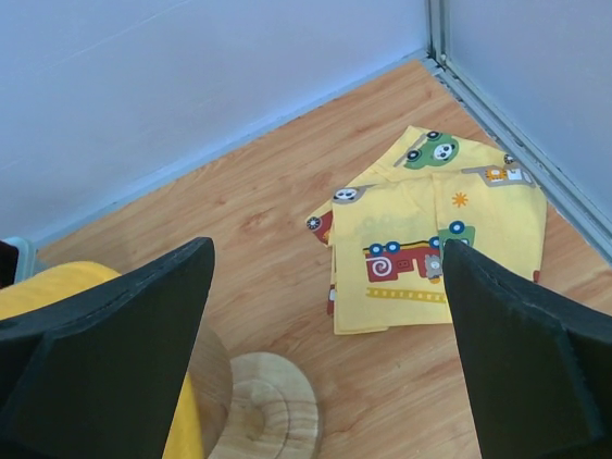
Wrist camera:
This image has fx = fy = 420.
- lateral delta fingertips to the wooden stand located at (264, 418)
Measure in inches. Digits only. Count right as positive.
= -3.2
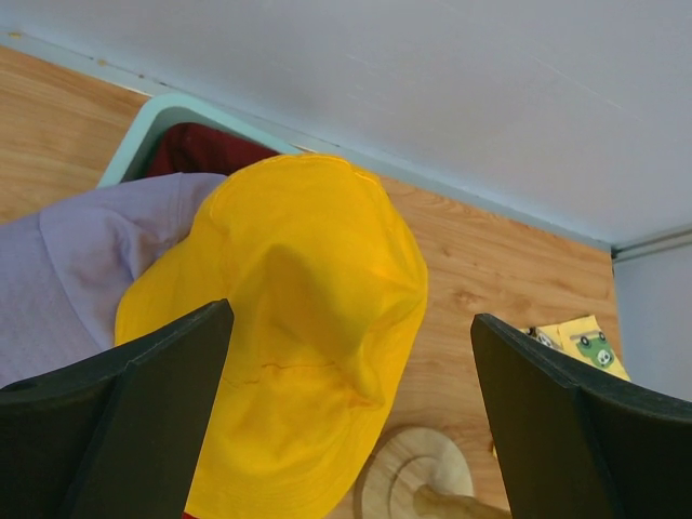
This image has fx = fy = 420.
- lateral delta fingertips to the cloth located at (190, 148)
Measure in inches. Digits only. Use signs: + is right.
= -5.3
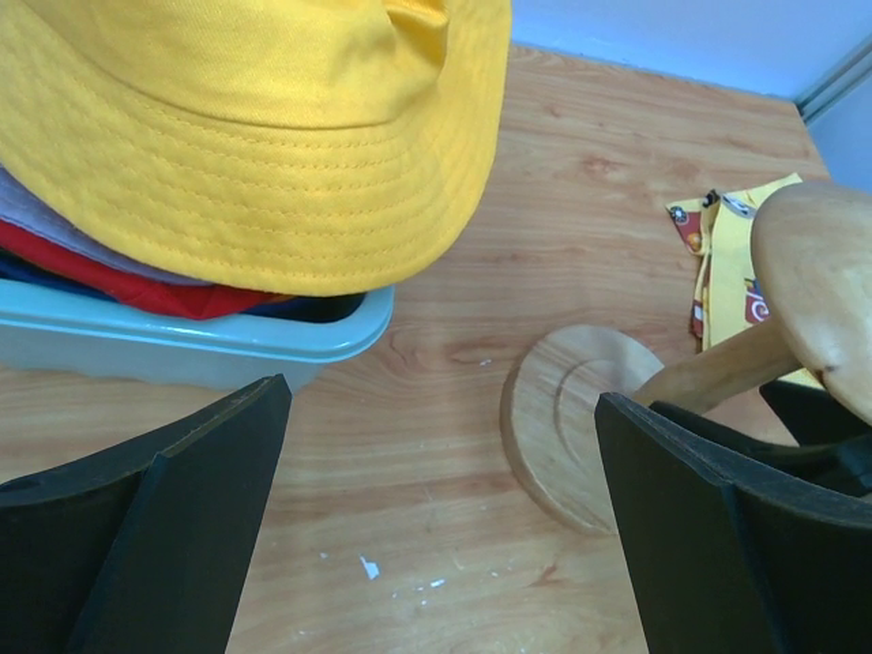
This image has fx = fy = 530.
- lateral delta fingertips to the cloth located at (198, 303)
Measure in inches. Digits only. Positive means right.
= -3.3
